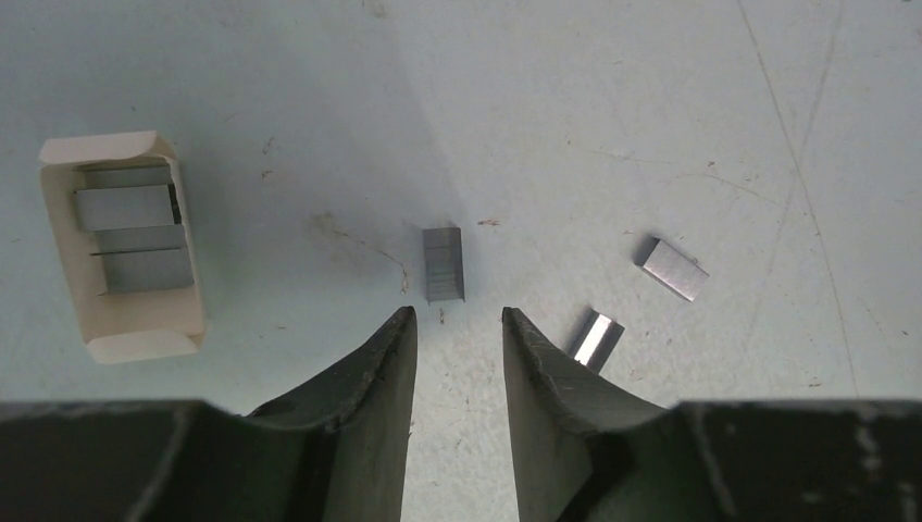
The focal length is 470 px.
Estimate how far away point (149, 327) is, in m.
0.14
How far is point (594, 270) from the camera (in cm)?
17.6
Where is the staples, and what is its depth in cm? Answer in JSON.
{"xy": [444, 264], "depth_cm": 16.6}
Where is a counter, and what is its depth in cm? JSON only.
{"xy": [652, 109], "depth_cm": 16.9}
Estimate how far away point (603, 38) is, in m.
0.16
